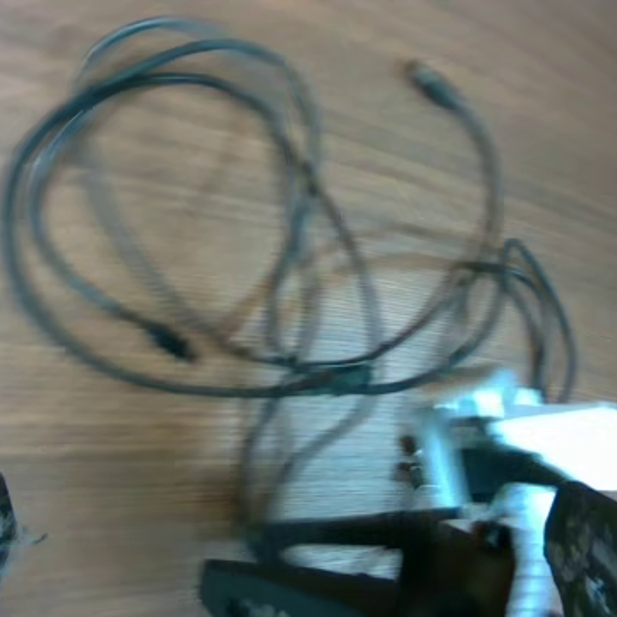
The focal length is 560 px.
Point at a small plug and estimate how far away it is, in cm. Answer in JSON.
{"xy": [427, 79], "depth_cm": 30.7}
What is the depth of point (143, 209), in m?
0.230
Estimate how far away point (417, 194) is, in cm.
30.2
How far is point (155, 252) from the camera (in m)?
0.232
